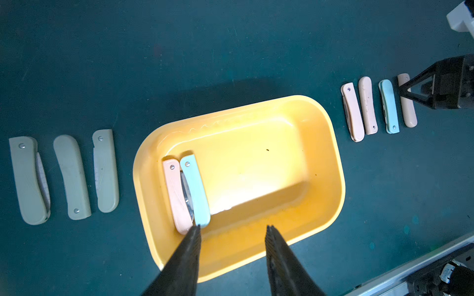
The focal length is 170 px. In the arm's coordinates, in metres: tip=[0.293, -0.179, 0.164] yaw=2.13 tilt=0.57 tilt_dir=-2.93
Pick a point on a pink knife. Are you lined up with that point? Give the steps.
Pink knife: pixel (176, 195)
Going straight down, the gripper lands at: (212, 187)
Error right in the image ≈ -0.049 m
Error up in the image ≈ -0.006 m
Image right, in the arm's axes = (cos(yaw), sin(yaw)) = (cos(2.13), sin(2.13)) = (-0.531, 0.848)
Image up, in the arm's axes = (-sin(yaw), cos(yaw)) = (-0.848, -0.531)
Move = error right × image right + error up × image up = -0.049 × (-0.531, 0.848) + (-0.006) × (-0.848, -0.531) = (0.031, -0.038) m
New position = tip + move = (0.293, -0.179) + (0.031, -0.038) = (0.324, -0.217) m
Length of the move = √(0.031² + (-0.038)²) = 0.049 m
Lined up (within 0.02 m)? 0.049 ≥ 0.02, so no
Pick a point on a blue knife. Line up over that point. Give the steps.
Blue knife: pixel (195, 192)
Going straight down, the gripper lands at: (212, 187)
Error right in the image ≈ -0.025 m
Error up in the image ≈ -0.003 m
Image right, in the arm's axes = (cos(yaw), sin(yaw)) = (cos(2.13), sin(2.13)) = (-0.531, 0.848)
Image up, in the arm's axes = (-sin(yaw), cos(yaw)) = (-0.848, -0.531)
Move = error right × image right + error up × image up = -0.025 × (-0.531, 0.848) + (-0.003) × (-0.848, -0.531) = (0.016, -0.020) m
New position = tip + move = (0.293, -0.179) + (0.016, -0.020) = (0.309, -0.199) m
Length of the move = √(0.016² + (-0.020)²) = 0.026 m
Lined up before moving (within 0.02 m)? 0.026 ≥ 0.02, so no
